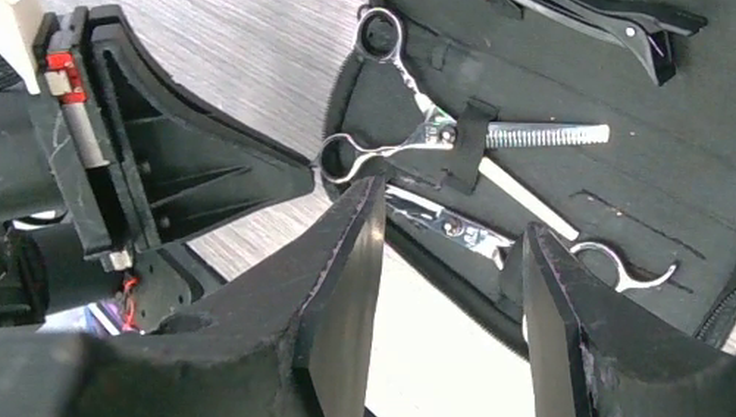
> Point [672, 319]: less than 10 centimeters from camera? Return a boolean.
false
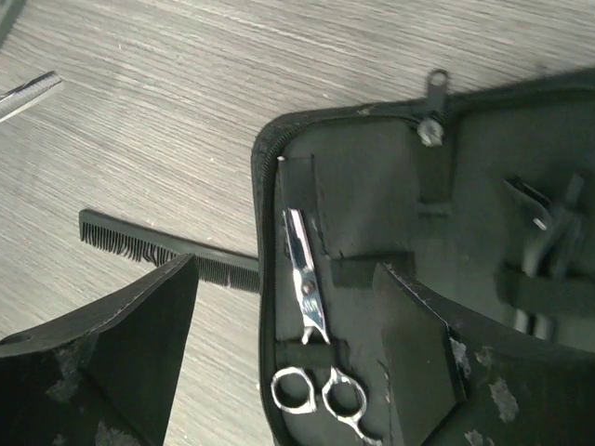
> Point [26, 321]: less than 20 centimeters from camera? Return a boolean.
false
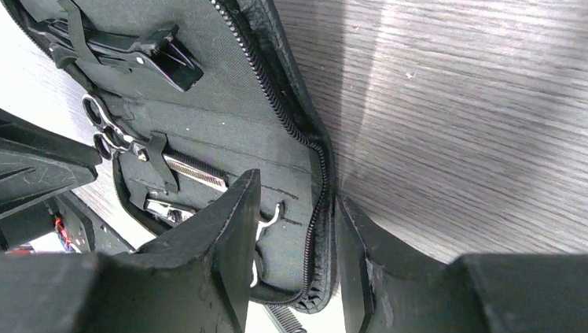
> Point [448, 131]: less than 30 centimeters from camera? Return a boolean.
true
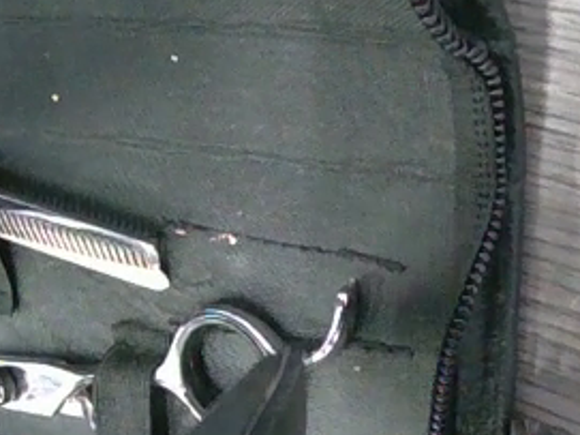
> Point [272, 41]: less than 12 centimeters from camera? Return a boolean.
false
